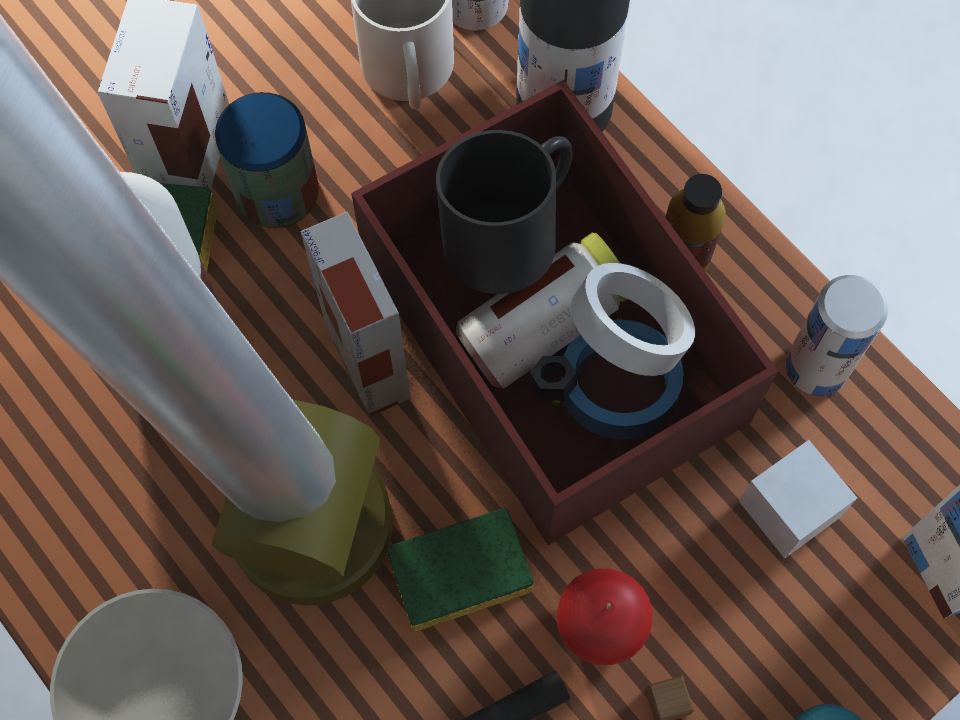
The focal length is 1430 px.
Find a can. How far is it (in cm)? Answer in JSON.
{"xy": [267, 159], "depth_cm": 115.6}
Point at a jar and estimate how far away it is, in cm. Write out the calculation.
Location: (534, 315)
Endpoints: (529, 286), (568, 343)
Apparent span = √((568 - 529)² + (343 - 286)²) = 69 px
Real span ≈ 5.6 cm
Depth = focal length · real span / apparent span = 1430 · 5.6 / 69 = 116.1 cm
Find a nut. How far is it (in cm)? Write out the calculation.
Location: (550, 368)
Endpoints: (531, 378), (576, 378)
Apparent span = 576 - 531 = 45 px
Real span ≈ 3.6 cm
Depth = focal length · real span / apparent span = 1430 · 3.6 / 45 = 114.4 cm
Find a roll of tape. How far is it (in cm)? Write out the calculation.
Location: (615, 338)
Endpoints: (582, 284), (682, 355)
Apparent span = √((682 - 582)² + (355 - 284)²) = 123 px
Real span ≈ 9.2 cm
Depth = focal length · real span / apparent span = 1430 · 9.2 / 123 = 107.0 cm
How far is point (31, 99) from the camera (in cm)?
58.3
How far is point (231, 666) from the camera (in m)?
1.091
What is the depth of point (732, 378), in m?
1.155
